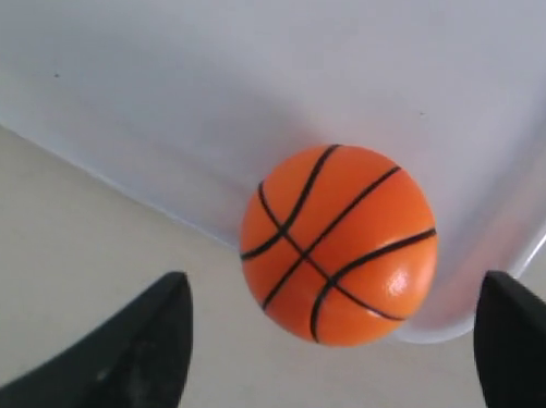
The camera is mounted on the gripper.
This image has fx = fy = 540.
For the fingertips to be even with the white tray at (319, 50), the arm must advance 86mm.
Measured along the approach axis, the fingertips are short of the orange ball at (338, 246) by 21mm.
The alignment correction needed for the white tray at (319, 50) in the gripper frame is 5mm left and 46mm up.
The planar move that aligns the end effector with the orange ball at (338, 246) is 0mm right and 5mm up.
